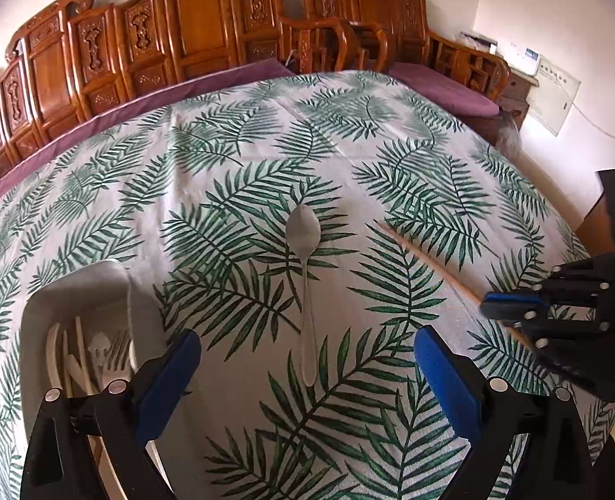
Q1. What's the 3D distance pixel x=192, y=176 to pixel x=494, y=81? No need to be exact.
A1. 1.31 metres

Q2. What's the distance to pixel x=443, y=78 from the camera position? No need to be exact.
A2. 0.92 metres

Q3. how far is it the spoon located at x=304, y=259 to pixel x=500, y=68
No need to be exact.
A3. 1.26 metres

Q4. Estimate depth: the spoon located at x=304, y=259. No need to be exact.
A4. 0.21 metres

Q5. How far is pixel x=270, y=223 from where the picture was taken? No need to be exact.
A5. 0.24 metres

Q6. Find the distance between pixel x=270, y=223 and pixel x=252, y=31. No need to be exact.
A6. 1.06 metres

